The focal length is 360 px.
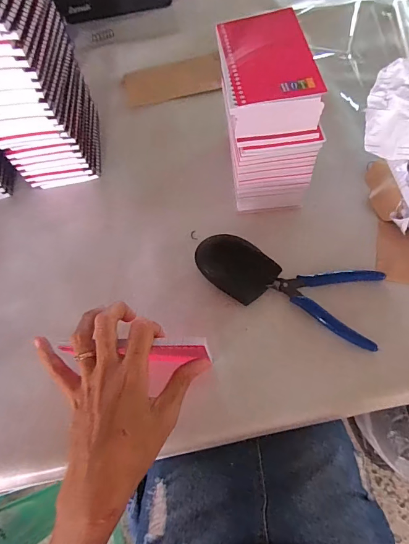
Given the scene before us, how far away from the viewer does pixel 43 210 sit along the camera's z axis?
474 millimetres

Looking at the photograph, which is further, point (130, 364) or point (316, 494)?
point (316, 494)

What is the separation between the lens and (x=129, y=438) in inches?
10.39

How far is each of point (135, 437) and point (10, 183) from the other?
38.9cm

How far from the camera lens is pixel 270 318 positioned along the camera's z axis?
0.38 m

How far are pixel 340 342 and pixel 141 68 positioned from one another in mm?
525

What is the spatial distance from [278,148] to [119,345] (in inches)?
9.60

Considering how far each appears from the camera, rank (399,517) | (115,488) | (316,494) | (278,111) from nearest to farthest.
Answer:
1. (115,488)
2. (278,111)
3. (316,494)
4. (399,517)

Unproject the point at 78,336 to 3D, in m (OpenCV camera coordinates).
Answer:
(-0.105, 0.054, 0.297)

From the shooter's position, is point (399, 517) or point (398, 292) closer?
point (398, 292)

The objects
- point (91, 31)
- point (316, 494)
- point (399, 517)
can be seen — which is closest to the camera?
point (316, 494)

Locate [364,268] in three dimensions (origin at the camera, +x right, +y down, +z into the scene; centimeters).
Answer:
(18.0, -0.4, 40.1)

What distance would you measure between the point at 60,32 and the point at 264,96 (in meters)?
0.27

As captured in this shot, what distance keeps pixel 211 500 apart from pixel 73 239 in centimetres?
37.7

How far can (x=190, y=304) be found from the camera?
403mm

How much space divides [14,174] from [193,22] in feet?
1.39

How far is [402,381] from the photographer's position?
13.76 inches

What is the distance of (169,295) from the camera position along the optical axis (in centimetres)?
41.0

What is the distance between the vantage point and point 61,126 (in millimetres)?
412

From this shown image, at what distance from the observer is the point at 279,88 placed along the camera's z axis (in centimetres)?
32.2

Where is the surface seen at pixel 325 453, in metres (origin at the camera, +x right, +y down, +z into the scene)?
(0.162, 0.243, 0.477)

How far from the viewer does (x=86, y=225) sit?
0.46 m

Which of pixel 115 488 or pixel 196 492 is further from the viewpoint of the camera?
pixel 196 492
